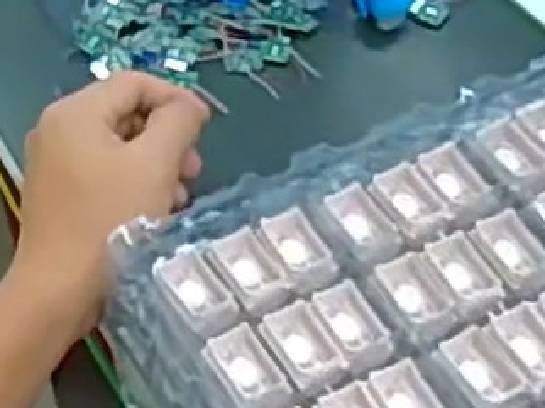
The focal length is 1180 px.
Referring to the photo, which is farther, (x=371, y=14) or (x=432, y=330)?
(x=371, y=14)

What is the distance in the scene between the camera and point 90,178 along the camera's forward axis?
510 mm

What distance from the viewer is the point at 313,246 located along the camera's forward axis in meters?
0.512

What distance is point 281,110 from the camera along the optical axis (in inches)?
24.53

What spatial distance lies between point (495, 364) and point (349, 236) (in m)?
0.082

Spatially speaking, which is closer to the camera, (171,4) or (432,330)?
(432,330)

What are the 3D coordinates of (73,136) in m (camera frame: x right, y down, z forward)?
(-0.089, -0.030, 0.521)

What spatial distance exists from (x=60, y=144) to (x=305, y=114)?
0.154m

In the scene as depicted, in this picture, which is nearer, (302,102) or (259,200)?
(259,200)

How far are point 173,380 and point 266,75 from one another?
227 millimetres

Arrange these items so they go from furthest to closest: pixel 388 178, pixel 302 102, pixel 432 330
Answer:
pixel 302 102 > pixel 388 178 > pixel 432 330

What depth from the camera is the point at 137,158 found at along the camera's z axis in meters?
0.519

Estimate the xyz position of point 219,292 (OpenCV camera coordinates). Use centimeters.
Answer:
(-2.2, 3.6, 49.1)

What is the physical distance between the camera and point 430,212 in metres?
0.523

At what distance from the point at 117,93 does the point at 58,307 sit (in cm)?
11.6

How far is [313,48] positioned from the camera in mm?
653

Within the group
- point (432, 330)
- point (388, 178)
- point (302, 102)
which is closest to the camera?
point (432, 330)

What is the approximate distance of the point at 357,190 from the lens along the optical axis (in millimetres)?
525

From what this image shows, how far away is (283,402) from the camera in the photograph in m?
0.457

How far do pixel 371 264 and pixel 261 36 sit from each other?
205 millimetres

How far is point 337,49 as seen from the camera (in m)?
0.658

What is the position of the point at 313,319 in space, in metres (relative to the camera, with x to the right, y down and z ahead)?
(0.017, 0.047, 0.484)
